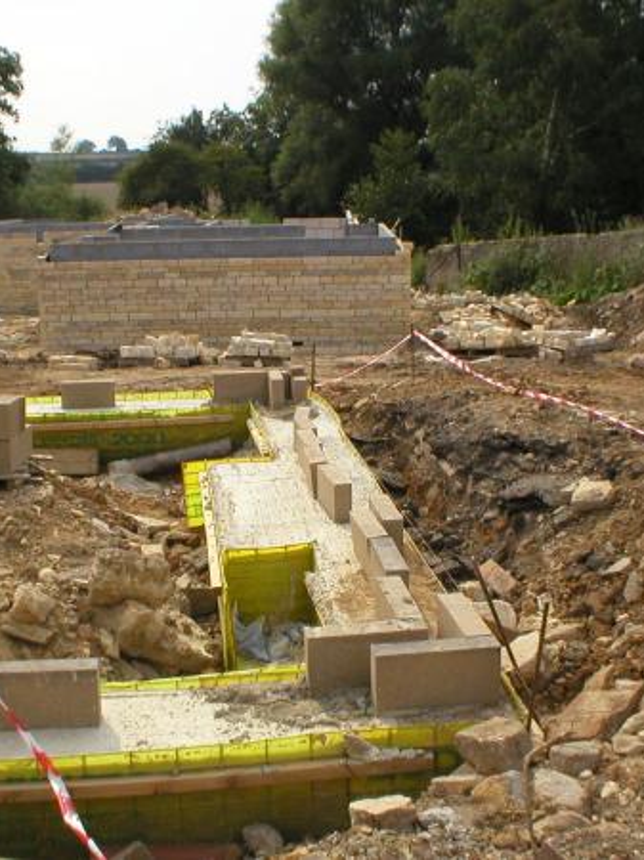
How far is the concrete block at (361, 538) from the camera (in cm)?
684.6
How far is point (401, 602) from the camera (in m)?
5.750
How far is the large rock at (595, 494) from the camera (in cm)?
744.1
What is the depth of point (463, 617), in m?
5.398
